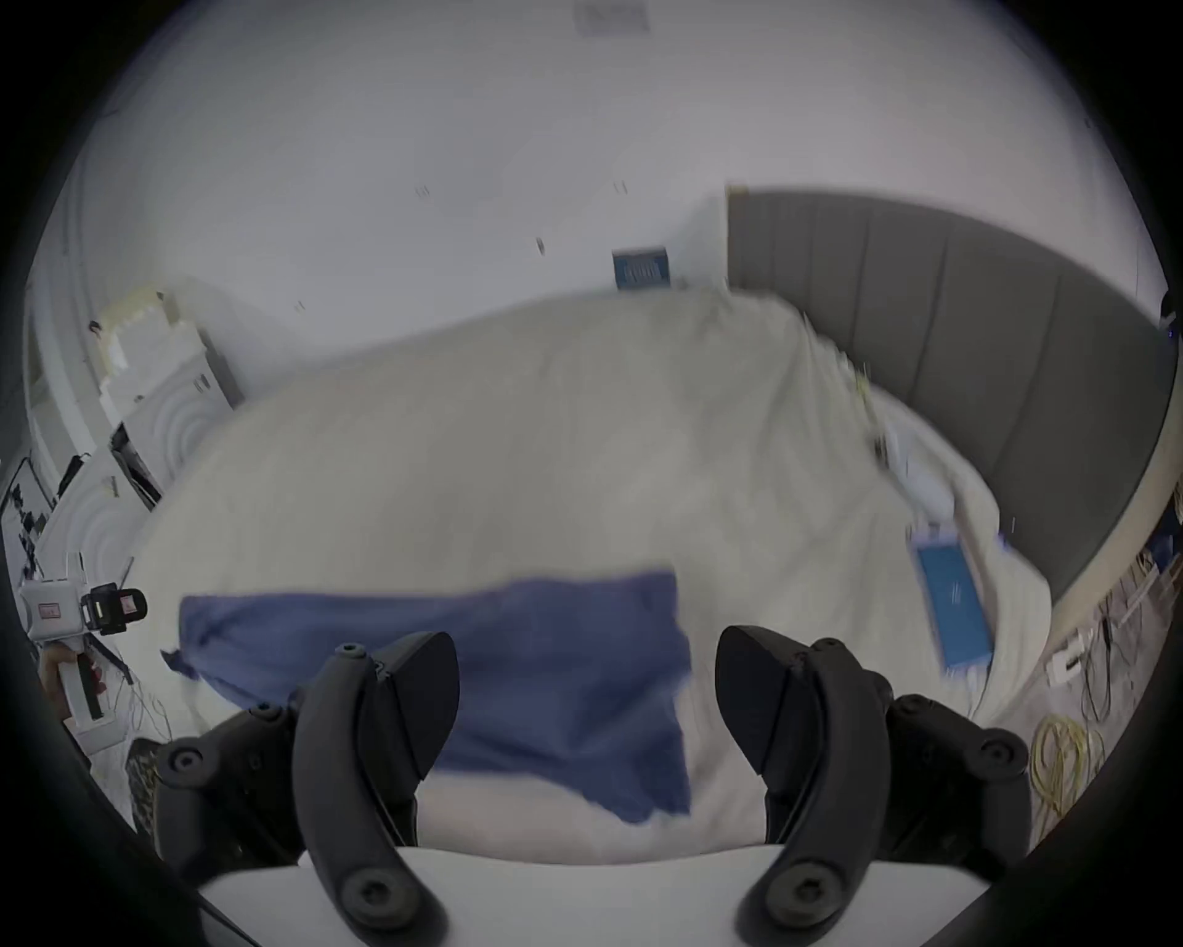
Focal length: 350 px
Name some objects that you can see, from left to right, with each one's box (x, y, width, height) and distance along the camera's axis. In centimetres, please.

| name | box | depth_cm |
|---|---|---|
| blue cloth | [165, 572, 525, 251] | 22.1 |
| small dark blue box | [613, 248, 57, 42] | 102.2 |

